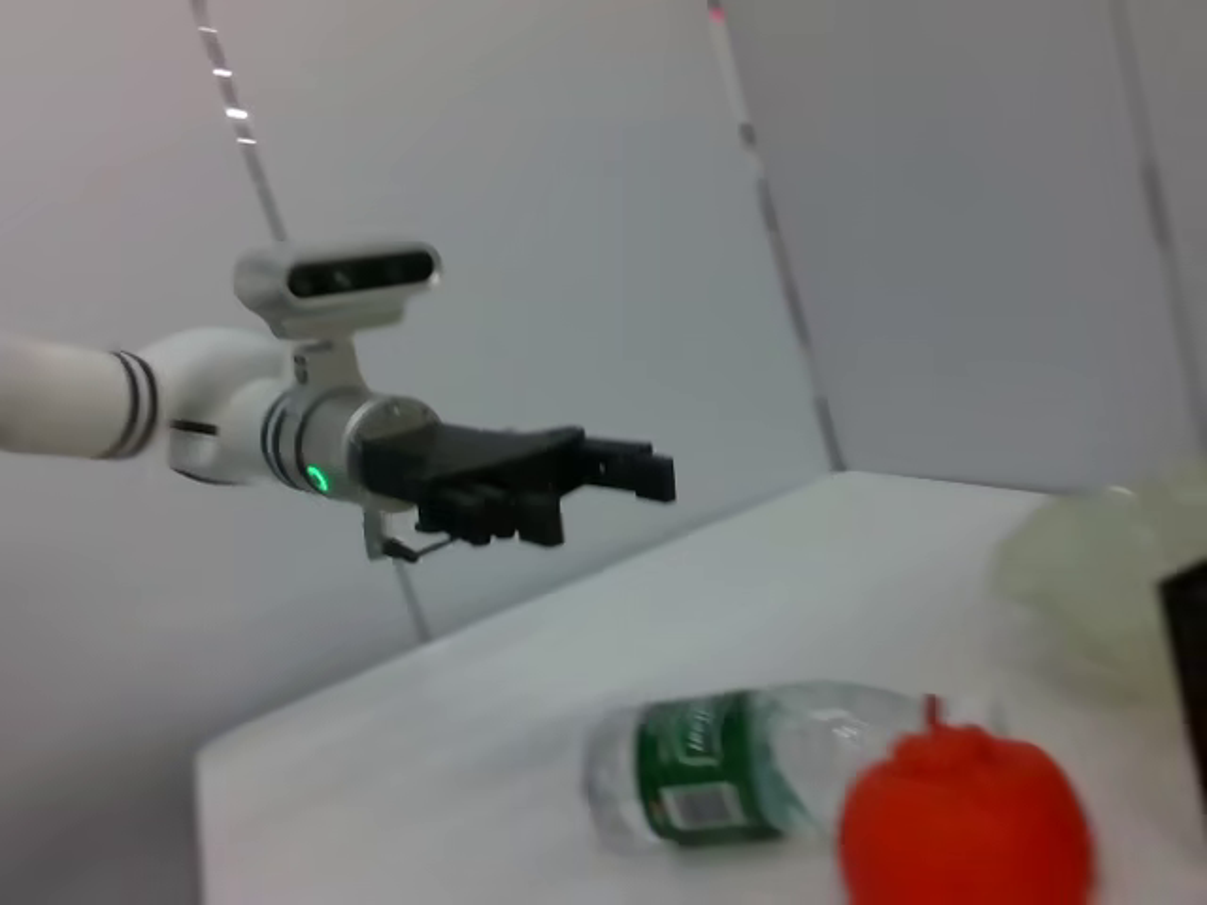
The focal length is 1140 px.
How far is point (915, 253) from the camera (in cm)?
84.7
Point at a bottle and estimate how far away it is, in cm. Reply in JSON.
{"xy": [736, 764], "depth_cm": 45.1}
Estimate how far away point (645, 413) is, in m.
0.99
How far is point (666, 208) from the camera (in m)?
0.98
